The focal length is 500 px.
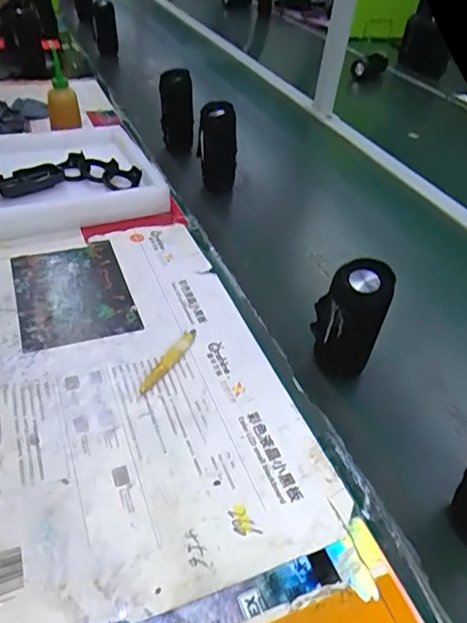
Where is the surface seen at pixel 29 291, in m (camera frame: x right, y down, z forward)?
(-0.276, -0.027, 0.669)

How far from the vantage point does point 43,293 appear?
675 millimetres

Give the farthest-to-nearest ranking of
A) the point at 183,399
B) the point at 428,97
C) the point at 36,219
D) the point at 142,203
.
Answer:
the point at 428,97, the point at 142,203, the point at 36,219, the point at 183,399

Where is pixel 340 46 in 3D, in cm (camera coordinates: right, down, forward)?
(27.1, -67.3, 125.9)

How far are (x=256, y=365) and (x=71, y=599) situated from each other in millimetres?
305

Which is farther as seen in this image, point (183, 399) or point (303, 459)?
point (183, 399)

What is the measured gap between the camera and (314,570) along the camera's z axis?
0.43 metres

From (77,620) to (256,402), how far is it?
267 mm

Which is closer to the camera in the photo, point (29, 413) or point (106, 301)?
point (29, 413)

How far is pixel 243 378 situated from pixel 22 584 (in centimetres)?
29.5

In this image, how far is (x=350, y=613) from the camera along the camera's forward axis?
1.312 feet

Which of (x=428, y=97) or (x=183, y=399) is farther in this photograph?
(x=428, y=97)

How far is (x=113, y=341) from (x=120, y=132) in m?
0.53

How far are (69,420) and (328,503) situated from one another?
27.6 cm

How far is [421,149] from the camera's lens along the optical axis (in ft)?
5.93

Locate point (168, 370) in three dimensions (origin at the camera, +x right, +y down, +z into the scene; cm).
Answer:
(-7.7, 6.9, 58.3)

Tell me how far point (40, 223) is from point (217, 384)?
395 mm

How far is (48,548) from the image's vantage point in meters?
0.42

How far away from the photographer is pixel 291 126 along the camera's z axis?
145.2 cm

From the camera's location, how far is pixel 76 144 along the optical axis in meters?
1.01

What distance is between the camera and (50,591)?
395mm

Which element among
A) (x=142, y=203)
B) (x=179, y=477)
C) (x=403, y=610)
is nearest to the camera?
(x=403, y=610)

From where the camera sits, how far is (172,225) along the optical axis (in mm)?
836
